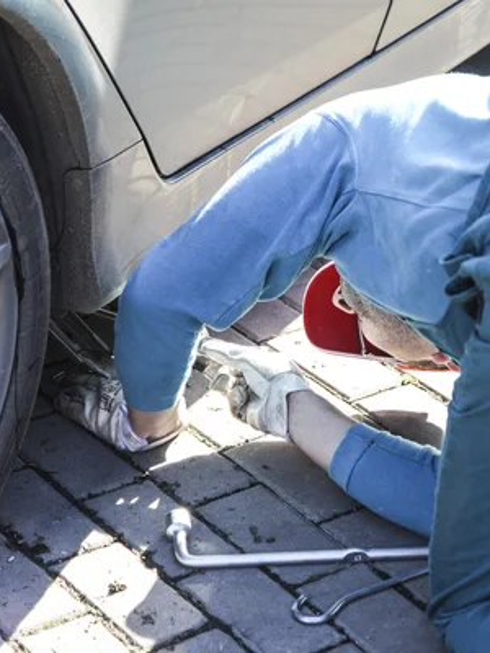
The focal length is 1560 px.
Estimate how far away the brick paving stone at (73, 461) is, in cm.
308.2
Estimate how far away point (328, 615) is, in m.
2.734
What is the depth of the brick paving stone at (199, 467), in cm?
308.8
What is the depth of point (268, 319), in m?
3.621
